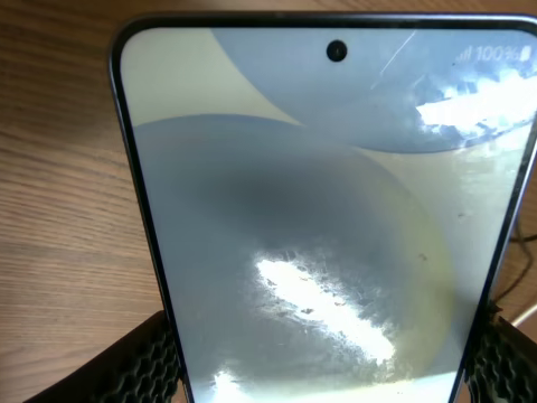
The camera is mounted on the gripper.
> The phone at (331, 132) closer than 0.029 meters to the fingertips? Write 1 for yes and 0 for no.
0
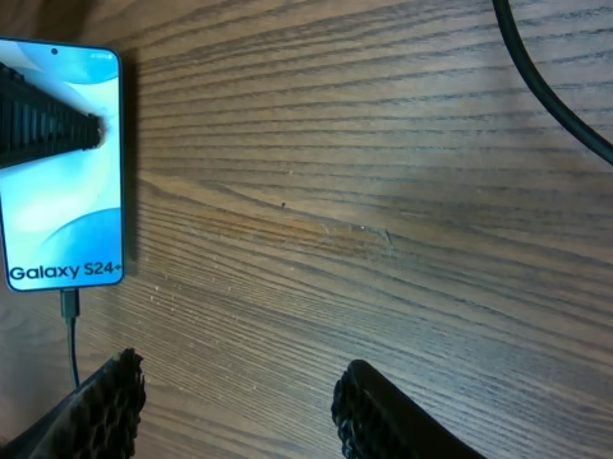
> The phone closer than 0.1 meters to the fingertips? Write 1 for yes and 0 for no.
0
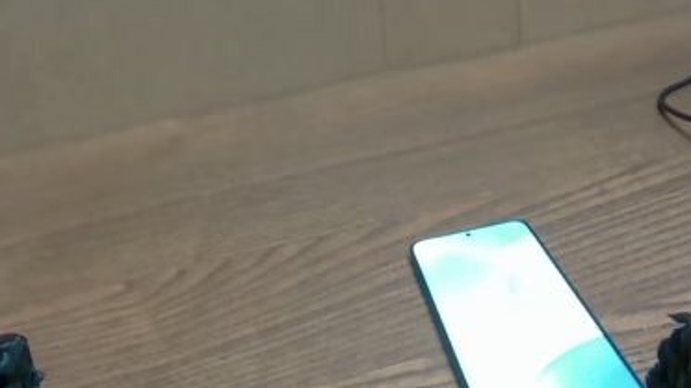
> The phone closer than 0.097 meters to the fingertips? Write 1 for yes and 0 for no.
0
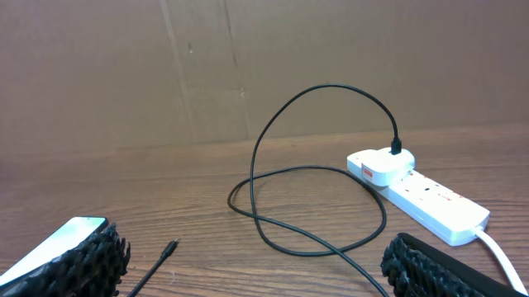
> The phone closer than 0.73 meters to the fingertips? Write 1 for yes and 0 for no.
1
